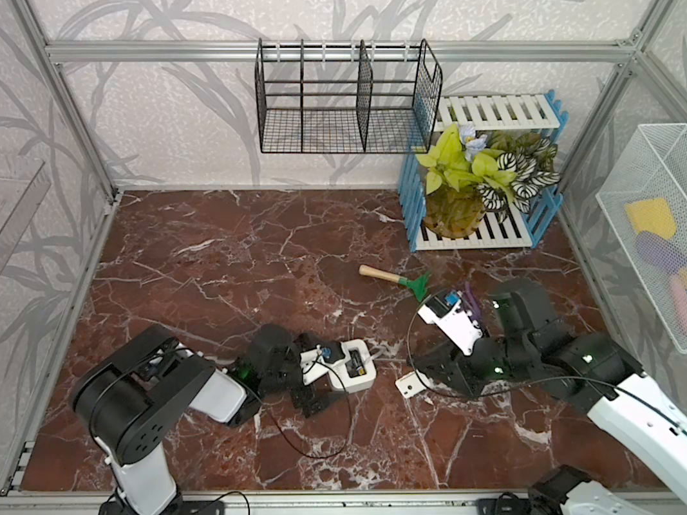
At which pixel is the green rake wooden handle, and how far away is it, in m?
(419, 284), 1.042 m
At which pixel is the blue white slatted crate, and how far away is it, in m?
(521, 226), 1.129 m
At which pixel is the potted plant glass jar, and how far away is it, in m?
(471, 176), 0.921 m
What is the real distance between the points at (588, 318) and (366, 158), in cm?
62.0
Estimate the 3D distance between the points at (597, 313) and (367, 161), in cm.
62.0
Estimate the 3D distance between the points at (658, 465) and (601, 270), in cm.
74.2
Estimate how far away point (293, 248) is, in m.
1.114
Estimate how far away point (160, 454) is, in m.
0.576
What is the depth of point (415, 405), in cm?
88.0
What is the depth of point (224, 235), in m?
1.139
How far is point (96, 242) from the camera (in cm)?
118.2
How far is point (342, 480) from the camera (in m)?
0.794
